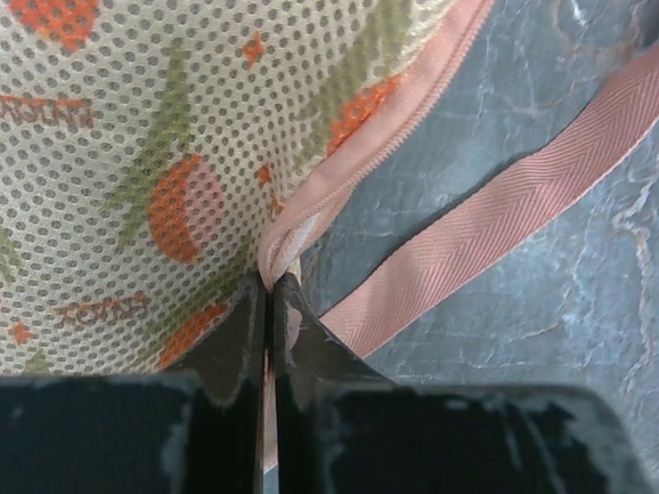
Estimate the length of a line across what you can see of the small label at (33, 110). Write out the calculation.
Physical size ≈ 2.1 cm
Edges: (0, 108), (91, 114)
Size in the image = √((91 − 0)² + (114 − 108)²) = 91 px
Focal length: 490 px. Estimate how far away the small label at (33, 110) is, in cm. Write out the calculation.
Distance from the camera = focal length × physical size / size in the image = 490 × 2.1 / 91 = 11.3 cm
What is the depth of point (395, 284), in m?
0.160
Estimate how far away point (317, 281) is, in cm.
16.7
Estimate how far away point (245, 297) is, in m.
0.120
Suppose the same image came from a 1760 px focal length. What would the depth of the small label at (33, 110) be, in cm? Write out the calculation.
Distance from the camera = focal length × physical size / size in the image = 1760 × 2.1 / 91 = 40.6 cm
